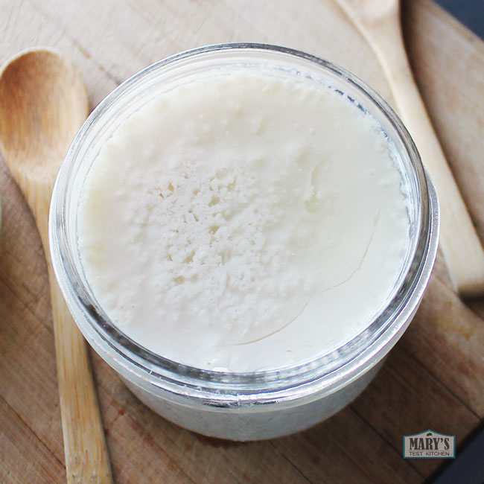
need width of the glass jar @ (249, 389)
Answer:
Approximately 10.5 cm
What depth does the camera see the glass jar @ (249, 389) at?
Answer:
Approximately 23.3 cm
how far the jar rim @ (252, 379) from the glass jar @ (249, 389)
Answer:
Approximately 0.3 cm
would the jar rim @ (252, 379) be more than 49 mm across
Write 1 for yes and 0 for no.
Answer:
1
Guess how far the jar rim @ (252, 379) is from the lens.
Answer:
Approximately 23.2 cm
